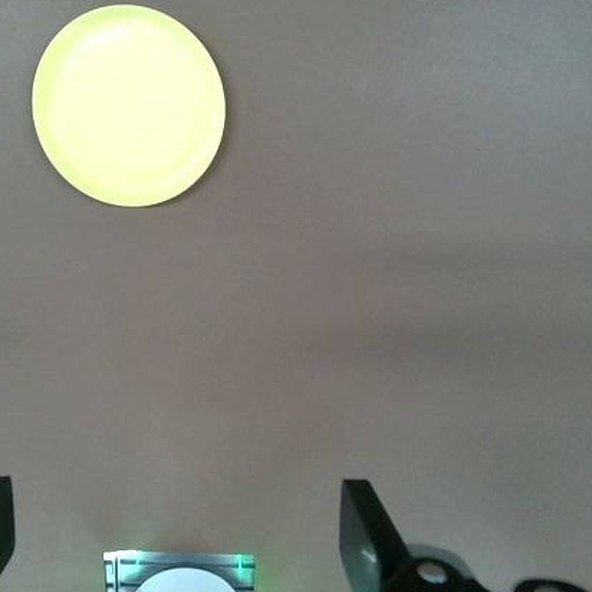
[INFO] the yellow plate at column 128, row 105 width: 18.5cm
